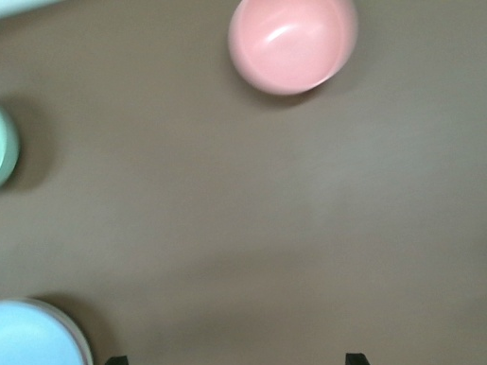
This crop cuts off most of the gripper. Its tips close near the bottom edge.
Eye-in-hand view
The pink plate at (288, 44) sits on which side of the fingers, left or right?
right
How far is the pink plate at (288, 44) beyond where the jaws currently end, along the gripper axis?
0.322 m
